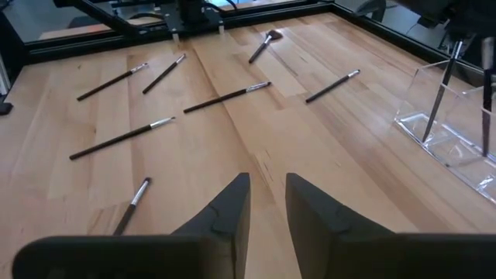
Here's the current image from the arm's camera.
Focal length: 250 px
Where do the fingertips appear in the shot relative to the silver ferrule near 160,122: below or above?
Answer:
below
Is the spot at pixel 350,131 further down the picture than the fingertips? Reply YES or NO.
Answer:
NO
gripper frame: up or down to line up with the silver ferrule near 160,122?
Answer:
down
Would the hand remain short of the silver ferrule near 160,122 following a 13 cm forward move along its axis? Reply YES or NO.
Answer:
YES
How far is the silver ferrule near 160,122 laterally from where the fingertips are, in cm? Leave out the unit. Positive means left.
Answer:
+13.2
